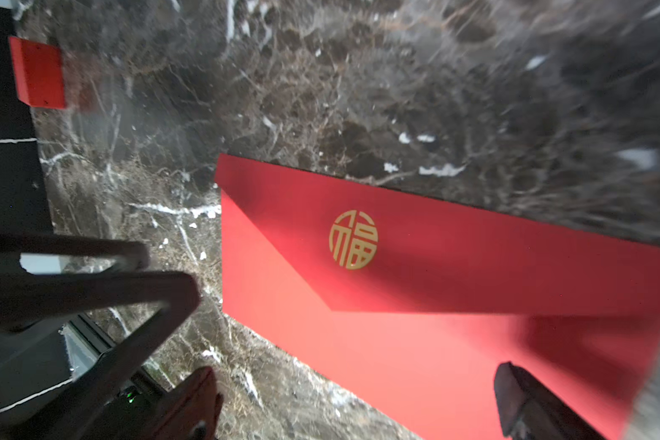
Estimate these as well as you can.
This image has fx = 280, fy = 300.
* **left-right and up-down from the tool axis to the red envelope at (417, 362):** right: 1.1 inches, down: 1.1 inches
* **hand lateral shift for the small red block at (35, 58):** left: 12.7 inches
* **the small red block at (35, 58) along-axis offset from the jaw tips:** 10.0 inches
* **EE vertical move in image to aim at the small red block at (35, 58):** up
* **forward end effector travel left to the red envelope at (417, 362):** 1.1 inches
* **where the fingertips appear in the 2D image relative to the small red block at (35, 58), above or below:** below
